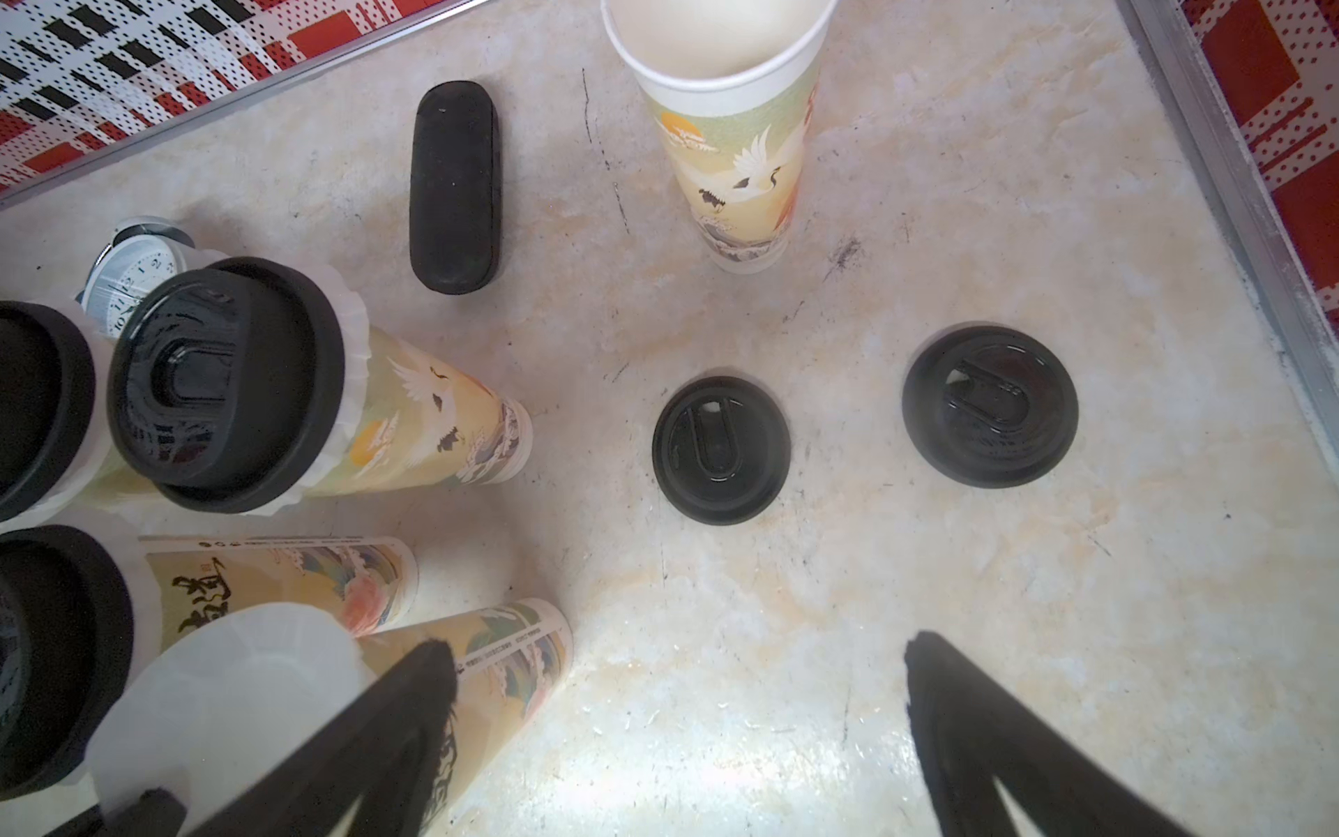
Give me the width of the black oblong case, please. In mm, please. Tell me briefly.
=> Maybe 66 millimetres.
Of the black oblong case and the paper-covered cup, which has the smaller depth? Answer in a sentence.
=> The paper-covered cup is in front.
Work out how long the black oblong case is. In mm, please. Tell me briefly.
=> Looks like 163 millimetres.
